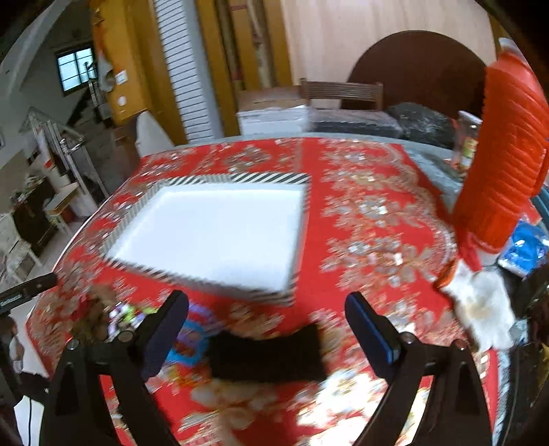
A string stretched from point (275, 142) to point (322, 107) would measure 71.4 centimeters.
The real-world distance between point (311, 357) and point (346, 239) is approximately 17.6 centimeters.
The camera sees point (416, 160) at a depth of 43.7 centimeters.
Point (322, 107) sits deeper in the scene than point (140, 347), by 95.4 centimeters.
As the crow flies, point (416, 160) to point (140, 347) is 64.3 centimeters.
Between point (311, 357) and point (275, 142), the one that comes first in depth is point (311, 357).
